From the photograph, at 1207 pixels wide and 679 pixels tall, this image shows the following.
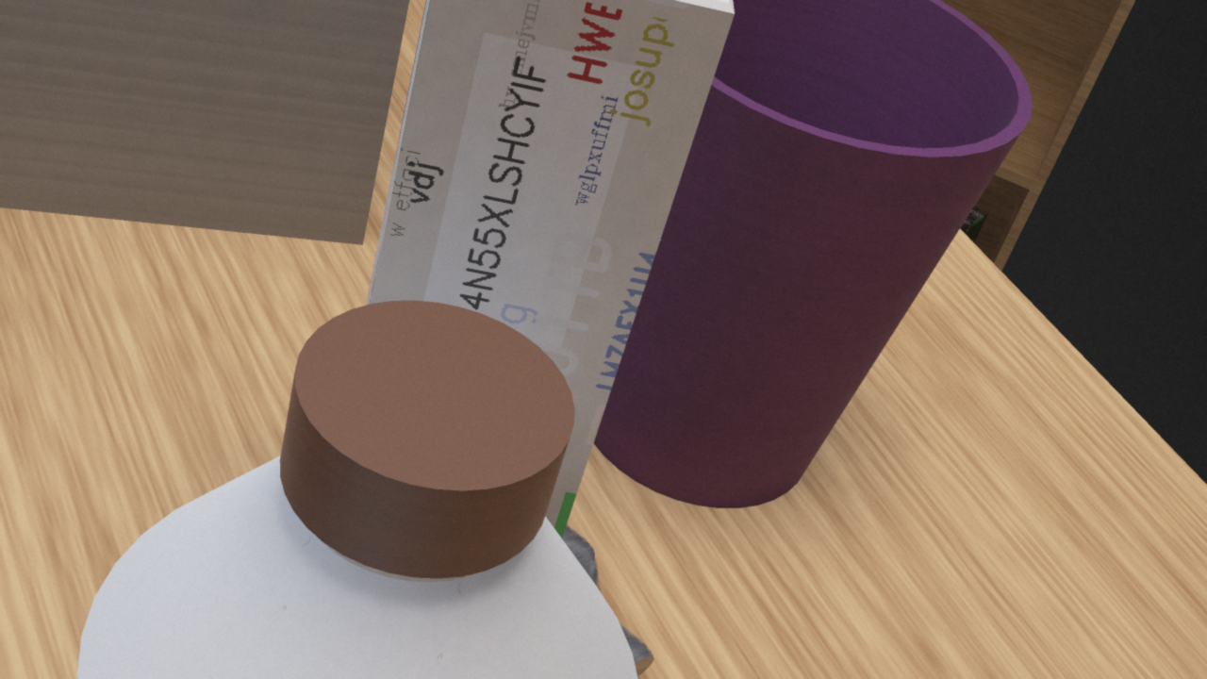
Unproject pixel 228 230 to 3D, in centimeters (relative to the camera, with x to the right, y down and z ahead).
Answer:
(-9.9, -2.9, 43.0)

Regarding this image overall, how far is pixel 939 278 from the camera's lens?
498 millimetres

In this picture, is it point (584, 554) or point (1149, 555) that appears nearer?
point (584, 554)

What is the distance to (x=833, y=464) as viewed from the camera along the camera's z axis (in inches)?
16.41

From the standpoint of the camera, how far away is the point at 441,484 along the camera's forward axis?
0.162 meters

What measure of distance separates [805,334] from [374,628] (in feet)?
0.636

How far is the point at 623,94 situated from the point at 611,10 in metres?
0.011

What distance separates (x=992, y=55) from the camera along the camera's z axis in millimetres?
365

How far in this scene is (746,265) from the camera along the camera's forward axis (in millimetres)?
340

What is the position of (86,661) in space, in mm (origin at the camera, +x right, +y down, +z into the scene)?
(-60, 37, 189)

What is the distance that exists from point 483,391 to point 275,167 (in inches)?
10.25

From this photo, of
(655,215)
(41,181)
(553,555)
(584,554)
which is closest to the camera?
(553,555)

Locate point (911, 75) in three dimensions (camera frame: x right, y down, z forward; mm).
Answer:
(73, -62, 384)

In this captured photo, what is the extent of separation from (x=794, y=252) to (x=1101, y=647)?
0.133 metres

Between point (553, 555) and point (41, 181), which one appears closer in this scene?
point (553, 555)

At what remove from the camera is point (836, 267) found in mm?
337

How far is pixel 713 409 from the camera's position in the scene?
36.9 cm

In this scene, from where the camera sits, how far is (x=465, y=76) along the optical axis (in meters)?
0.199

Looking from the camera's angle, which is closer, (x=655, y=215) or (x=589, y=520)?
(x=655, y=215)

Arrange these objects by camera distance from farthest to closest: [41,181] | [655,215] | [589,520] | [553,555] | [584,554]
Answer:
[41,181] → [589,520] → [584,554] → [655,215] → [553,555]

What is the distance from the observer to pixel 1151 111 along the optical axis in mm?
2327

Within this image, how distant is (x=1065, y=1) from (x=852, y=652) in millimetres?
1315

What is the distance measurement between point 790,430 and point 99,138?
0.609 feet
